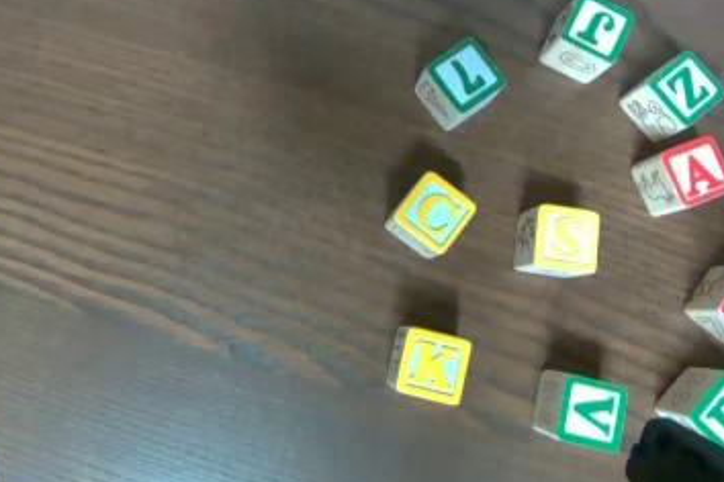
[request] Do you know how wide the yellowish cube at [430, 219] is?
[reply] 3.0 centimetres
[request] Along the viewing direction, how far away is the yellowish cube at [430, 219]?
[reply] 31.4 centimetres
